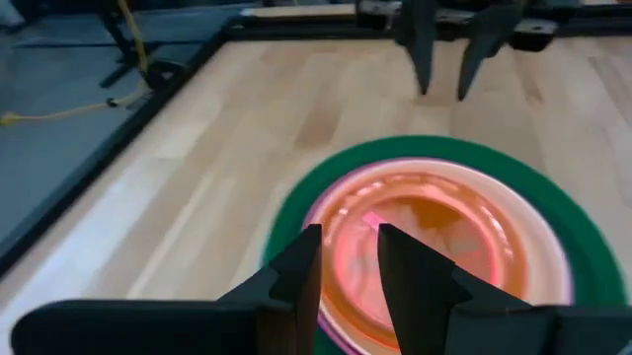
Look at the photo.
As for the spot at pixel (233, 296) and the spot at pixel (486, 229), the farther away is the spot at pixel (486, 229).
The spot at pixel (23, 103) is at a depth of 252.5 centimetres.
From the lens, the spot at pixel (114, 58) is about 290.4 centimetres away.
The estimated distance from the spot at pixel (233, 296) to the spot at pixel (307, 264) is 1.9 centimetres.
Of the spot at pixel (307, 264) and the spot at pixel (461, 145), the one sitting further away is the spot at pixel (461, 145).
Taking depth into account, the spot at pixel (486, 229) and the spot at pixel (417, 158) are 8.9 centimetres apart.
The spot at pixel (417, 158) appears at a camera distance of 31.1 centimetres.
